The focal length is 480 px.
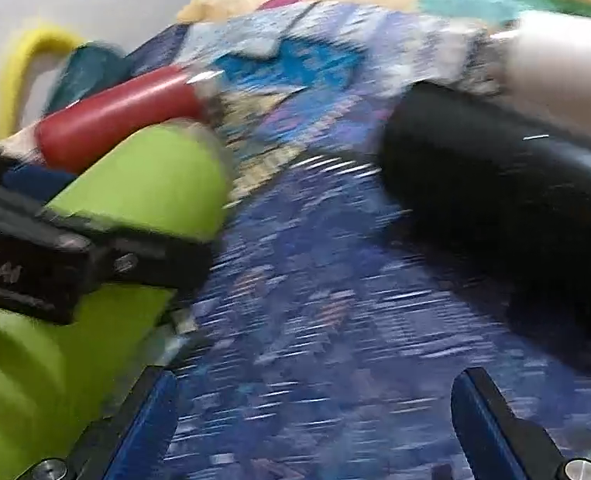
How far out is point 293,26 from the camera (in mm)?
568

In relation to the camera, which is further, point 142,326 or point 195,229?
point 195,229

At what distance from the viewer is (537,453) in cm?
7.5

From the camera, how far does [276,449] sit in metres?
0.14

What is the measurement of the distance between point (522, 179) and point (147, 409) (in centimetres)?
13.2

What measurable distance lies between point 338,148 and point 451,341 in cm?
15.8

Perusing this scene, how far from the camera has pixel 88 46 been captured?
0.35 meters

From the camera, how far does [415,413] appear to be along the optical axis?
0.14m

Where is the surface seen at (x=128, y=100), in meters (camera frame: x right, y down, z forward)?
(-0.102, -0.085, 0.271)

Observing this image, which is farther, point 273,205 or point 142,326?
point 273,205

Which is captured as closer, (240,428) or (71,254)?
(71,254)

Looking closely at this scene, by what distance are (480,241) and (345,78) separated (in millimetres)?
391

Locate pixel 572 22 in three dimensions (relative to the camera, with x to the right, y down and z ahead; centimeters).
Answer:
(14.1, -11.4, 19.9)

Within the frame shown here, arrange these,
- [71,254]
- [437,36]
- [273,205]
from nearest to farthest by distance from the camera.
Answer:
[71,254] < [273,205] < [437,36]

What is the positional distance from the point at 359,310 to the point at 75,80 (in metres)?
0.29

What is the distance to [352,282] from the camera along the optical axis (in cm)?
19.0

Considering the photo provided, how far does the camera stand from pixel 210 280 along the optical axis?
20.5cm

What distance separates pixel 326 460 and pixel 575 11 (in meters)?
0.69

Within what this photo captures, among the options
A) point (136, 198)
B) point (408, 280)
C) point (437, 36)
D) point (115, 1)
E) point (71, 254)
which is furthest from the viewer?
point (115, 1)

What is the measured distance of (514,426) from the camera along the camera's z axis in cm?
8.3

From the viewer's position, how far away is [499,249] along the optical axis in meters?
0.17

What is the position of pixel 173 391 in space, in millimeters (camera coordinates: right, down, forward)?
(-29, 36, 108)

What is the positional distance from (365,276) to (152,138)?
0.350 feet
